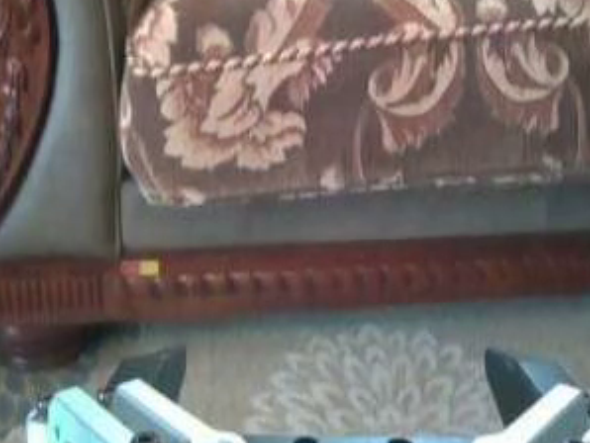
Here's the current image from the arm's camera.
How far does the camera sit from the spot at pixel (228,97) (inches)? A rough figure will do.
~33 in

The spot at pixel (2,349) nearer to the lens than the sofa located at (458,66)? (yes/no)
no

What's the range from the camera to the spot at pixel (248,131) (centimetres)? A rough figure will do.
~86 cm

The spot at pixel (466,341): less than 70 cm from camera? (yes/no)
no

